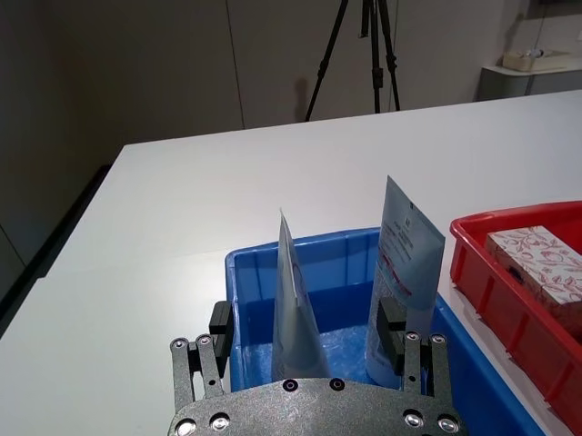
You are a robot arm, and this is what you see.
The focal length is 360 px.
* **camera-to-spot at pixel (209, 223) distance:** 50.4 cm
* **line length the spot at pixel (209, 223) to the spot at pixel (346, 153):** 28.7 cm
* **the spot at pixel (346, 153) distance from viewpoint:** 64.5 cm
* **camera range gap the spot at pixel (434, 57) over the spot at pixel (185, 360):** 153.6 cm
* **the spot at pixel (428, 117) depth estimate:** 75.3 cm
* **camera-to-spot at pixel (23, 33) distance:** 111.9 cm
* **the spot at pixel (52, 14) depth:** 119.2 cm
